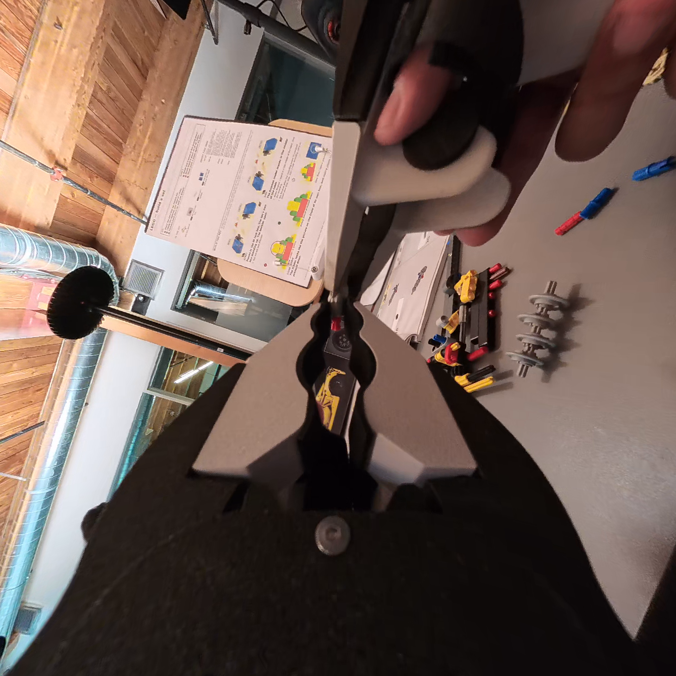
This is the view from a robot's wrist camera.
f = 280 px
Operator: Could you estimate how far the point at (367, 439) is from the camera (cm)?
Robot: roughly 7.1 cm
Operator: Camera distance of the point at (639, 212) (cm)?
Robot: roughly 13.4 cm
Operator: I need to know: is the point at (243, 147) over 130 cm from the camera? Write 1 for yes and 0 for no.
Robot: 0
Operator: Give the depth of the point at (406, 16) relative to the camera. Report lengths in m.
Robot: roughly 0.085 m
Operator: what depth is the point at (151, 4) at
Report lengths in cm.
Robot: roughly 305.4 cm
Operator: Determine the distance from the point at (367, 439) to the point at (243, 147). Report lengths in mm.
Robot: roughly 697 mm
